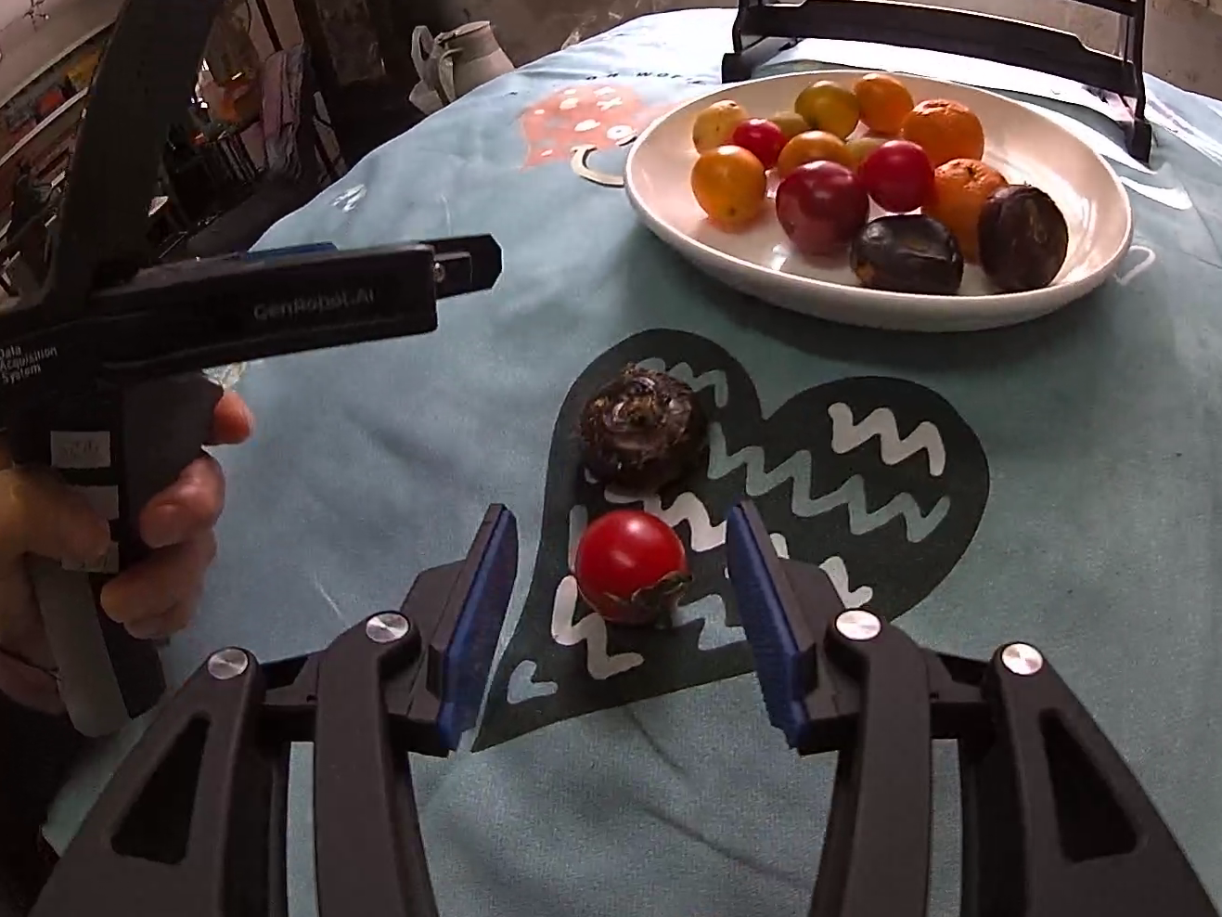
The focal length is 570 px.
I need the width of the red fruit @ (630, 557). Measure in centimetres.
3.0 centimetres.
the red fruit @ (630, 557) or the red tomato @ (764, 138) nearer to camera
The red fruit.
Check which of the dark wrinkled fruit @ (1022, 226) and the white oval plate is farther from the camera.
The white oval plate.
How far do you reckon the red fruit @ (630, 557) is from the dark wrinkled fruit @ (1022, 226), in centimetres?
17.8 centimetres.
